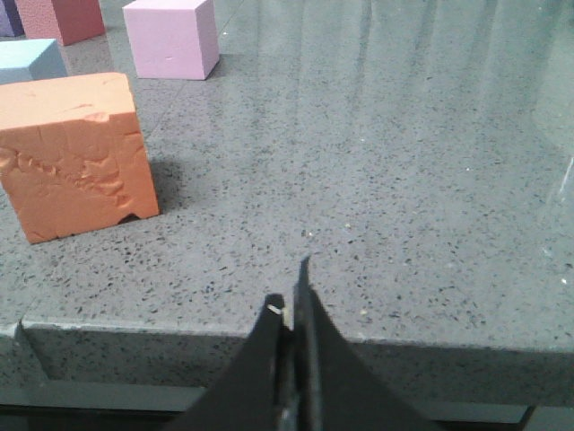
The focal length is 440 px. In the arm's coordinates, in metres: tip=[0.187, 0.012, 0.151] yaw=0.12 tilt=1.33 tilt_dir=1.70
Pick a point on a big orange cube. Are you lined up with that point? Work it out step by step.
Big orange cube: at (76, 175)
Where the gripper would land if lowered vertically: (301, 425)
Error right in the picture: about -0.100 m
Error up in the picture: about 0.100 m
Picture right, in the arm's axes = (cos(yaw), sin(yaw)) = (cos(0.12), sin(0.12)) = (0.993, 0.120)
Picture up, in the arm's axes = (-sin(yaw), cos(yaw)) = (-0.120, 0.993)
Move = error right * picture right + error up * picture up = -0.100 * (0.993, 0.120) + 0.100 * (-0.120, 0.993) = (-0.111, 0.087) m
New position = tip + move = (0.187, 0.012) + (-0.111, 0.087) = (0.076, 0.099) m
Distance to move = sqrt((-0.111)^2 + 0.087^2) = 0.141 m
Lined up (within 0.02 m)? 0.141 >= 0.02, so no
